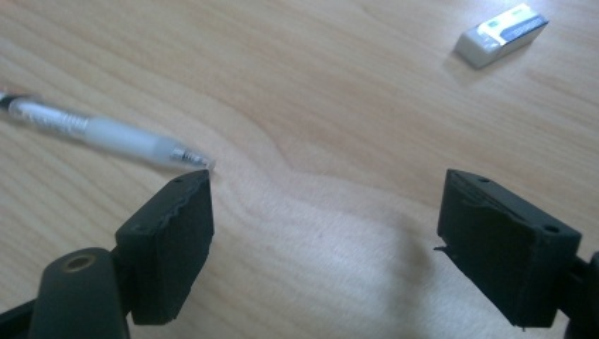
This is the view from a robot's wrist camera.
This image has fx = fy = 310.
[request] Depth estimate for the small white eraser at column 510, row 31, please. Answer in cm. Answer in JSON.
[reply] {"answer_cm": 14.9}
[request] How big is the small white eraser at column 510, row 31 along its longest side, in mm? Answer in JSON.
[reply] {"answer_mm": 45}
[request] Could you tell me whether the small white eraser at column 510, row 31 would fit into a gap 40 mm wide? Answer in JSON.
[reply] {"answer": true}
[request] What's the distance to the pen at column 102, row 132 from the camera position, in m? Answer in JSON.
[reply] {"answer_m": 0.123}
